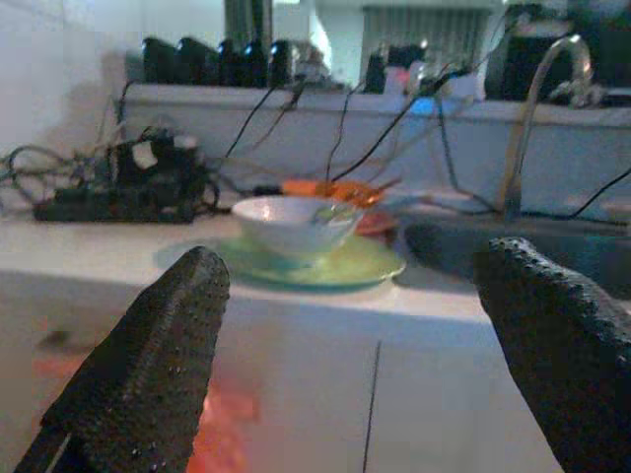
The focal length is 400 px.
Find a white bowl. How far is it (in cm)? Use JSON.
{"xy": [299, 243], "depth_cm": 45.4}
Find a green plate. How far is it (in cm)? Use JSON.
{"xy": [362, 261], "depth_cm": 51.2}
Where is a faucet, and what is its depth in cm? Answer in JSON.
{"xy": [579, 88], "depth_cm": 58.8}
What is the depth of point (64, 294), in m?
0.445
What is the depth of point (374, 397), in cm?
44.2
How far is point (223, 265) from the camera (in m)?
0.100
